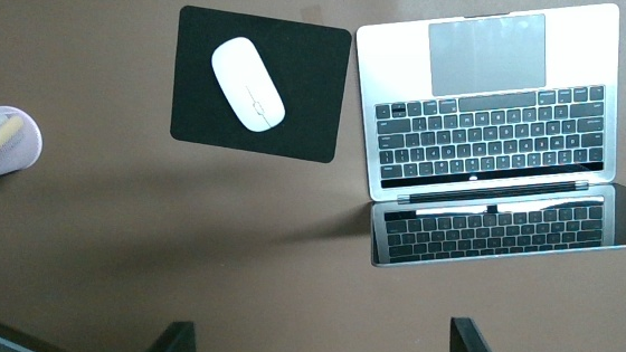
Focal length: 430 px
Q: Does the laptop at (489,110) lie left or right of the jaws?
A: right
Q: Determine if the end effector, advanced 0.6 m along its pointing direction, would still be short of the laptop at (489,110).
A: no
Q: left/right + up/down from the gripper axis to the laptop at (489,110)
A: 0.172 m right, then 0.097 m up
